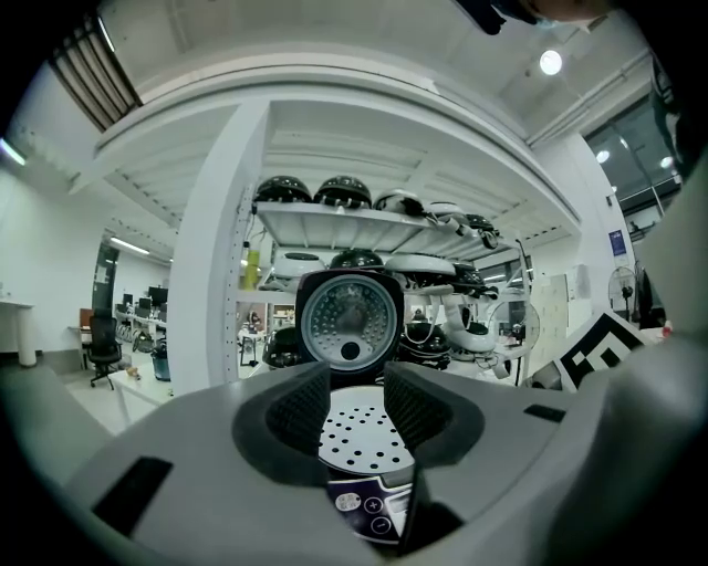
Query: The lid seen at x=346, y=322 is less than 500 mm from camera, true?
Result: Yep.
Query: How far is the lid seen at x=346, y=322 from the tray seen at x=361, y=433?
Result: 235 mm.
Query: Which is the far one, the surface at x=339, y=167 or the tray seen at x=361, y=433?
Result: The surface at x=339, y=167.
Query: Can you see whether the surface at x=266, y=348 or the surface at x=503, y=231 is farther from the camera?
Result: The surface at x=503, y=231.
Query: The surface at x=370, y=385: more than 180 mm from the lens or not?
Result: Yep.
